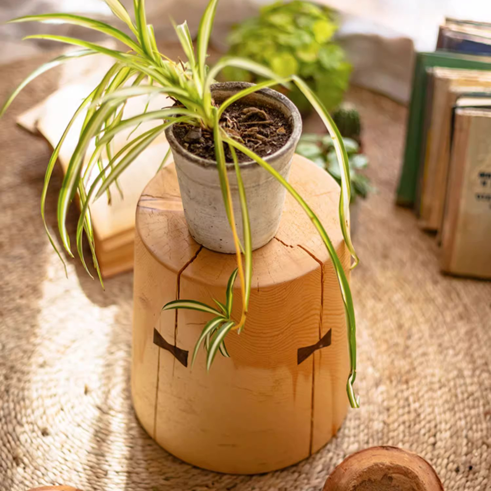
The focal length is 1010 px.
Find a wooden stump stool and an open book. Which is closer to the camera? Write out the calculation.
Wooden stump stool: pixel (269, 347), depth ≈ 124.8 cm
Open book: pixel (129, 180), depth ≈ 164.3 cm
Compare the depths: 124.8 < 164.3
Closer to the camera: wooden stump stool
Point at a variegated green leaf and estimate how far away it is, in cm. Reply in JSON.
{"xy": [333, 260], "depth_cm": 108.3}
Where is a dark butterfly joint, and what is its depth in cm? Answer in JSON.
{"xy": [170, 348], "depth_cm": 128.2}
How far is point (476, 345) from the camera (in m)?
1.563
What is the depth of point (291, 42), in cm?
187.6
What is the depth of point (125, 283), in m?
1.658
